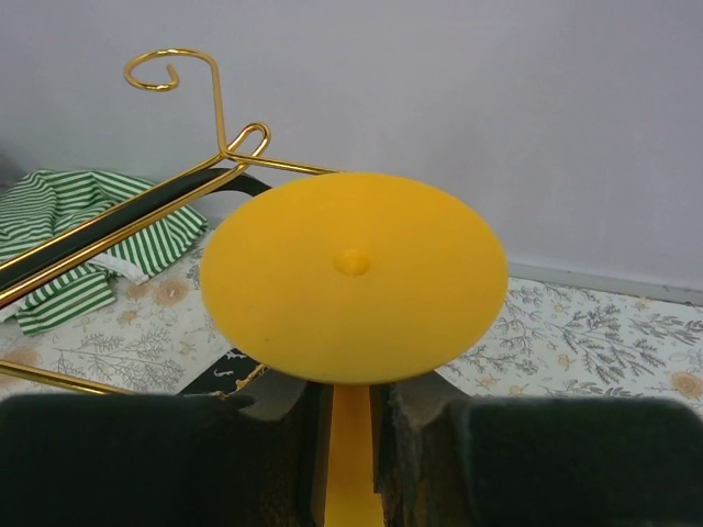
### Could you figure out which of the surface at (575,146) and the surface at (55,249) is farther away?
The surface at (575,146).

### Please determine how far apart the surface at (137,135) and the surface at (575,146) are. In cm, please.
About 49.5 cm.

### Camera distance of the surface at (688,154), in cm?
About 39.8 cm.

### Depth estimate for the surface at (137,135), please. In cm, please.
About 52.3 cm.

### Tell me how far into the scene the surface at (374,228) sits, measured from the camera. In cm, please.
About 11.3 cm.

### Find the depth of the surface at (393,103). In cm, please.
About 42.3 cm.

